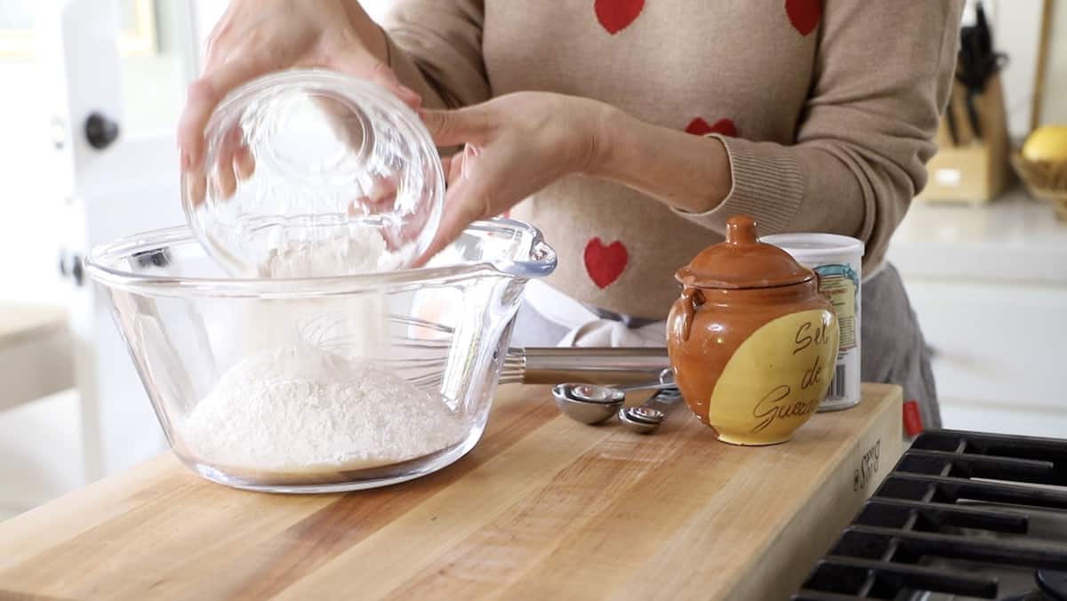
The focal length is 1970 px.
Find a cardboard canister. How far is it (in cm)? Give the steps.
Pixel: (842, 296)
Edge pixels: (821, 234), (854, 404)
Apparent span = √((854 - 821)² + (404 - 234)²) = 173 px
Actual span ≈ 10.9 cm
Distance = focal length × actual span / apparent span = 1970 × 10.9 / 173 = 124.1 cm
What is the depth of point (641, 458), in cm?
115.7
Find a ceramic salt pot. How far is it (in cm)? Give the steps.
Pixel: (750, 340)
Edge pixels: (733, 218), (765, 442)
Apparent span = √((765 - 733)² + (442 - 218)²) = 226 px
Actual span ≈ 13.2 cm
Distance = focal length × actual span / apparent span = 1970 × 13.2 / 226 = 115.1 cm
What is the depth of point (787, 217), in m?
1.369
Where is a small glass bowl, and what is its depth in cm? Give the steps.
Pixel: (313, 174)
Edge pixels: (182, 180), (441, 168)
Apparent span = √((441 - 182)² + (180 - 168)²) = 259 px
Actual span ≈ 15.2 cm
Distance = focal length × actual span / apparent span = 1970 × 15.2 / 259 = 115.6 cm
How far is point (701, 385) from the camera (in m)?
1.158
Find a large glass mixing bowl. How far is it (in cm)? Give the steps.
Pixel: (330, 323)
Edge pixels: (132, 351), (509, 332)
Apparent span = √((509 - 132)² + (351 - 332)²) = 377 px
Actual span ≈ 21.4 cm
Distance = focal length × actual span / apparent span = 1970 × 21.4 / 377 = 111.8 cm
